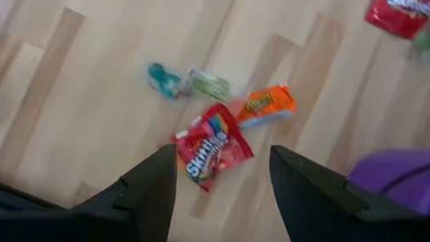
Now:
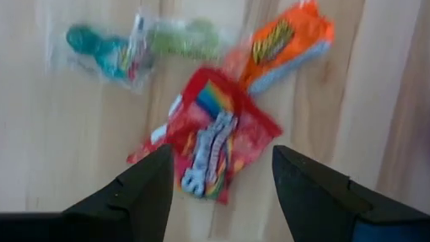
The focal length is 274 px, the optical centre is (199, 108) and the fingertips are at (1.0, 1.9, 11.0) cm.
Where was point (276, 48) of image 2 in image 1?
[260, 105]
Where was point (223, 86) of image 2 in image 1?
[225, 118]
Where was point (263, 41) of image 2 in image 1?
[254, 99]
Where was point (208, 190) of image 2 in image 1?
[201, 175]
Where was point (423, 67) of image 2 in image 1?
[348, 140]
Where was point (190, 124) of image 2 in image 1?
[201, 133]
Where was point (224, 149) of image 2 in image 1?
[216, 155]
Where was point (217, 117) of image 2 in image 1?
[217, 135]
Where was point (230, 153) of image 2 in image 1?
[219, 159]
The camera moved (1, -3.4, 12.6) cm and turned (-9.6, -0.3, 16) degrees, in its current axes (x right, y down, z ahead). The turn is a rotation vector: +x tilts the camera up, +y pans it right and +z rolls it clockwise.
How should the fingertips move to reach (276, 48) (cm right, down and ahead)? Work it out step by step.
Match in image 1: (260, 105)
Lens distortion: small
Corrected for the turn = (260, 105) rotated by (9.6, 0.3, -16) degrees = (253, 42)
Parallax in x = 253 - 276 = -23 px
Pixels from centre = 253 - 199 = 54 px
Depth = (focal length * move right - pixels from centre * move ahead) / parallax = (274 * 1 - 54 * 12.6) / (-23) = (274 - 680.4) / (-23) = -406.4 / (-23) = 17.7 cm
Right of the camera = (x - centre x) * depth / focal length = (276 - 199) * 17.7 / 274 = 5.0 cm
Down from the camera = (y - centre y) * depth / focal length = (48 - 108) * 17.7 / 274 = -3.9 cm
From the fingertips = (right, down, depth) - fingertips = (5.0, -3.9, 17.7) - (1.0, 1.9, 11.0) = (4.0, -5.8, 6.7) cm
If I closed now, would that point be between the fingertips? no
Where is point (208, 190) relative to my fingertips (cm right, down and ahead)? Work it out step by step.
Match in image 1: (201, 175)
Lens distortion: small
Corrected for the turn = (201, 175) rotated by (9.6, 0.3, -16) degrees = (214, 125)
Parallax in y = 125 - 190 = -65 px
Pixels from centre = 125 - 108 = 17 px
Depth = (focal length * move down - pixels from centre * move ahead) / parallax = (274 * (-3.4) - 17 * 12.6) / (-65) = (-931.6 - 214.2) / (-65) = -1145.8 / (-65) = 17.6 cm
Right of the camera = (x - centre x) * depth / focal length = (208 - 199) * 17.6 / 274 = 0.6 cm
Down from the camera = (y - centre y) * depth / focal length = (190 - 108) * 17.6 / 274 = 5.3 cm
From the fingertips = (right, down, depth) - fingertips = (0.6, 5.3, 17.6) - (1.0, 1.9, 11.0) = (-0.4, 3.4, 6.6) cm
If I closed now, would that point be between the fingertips? no
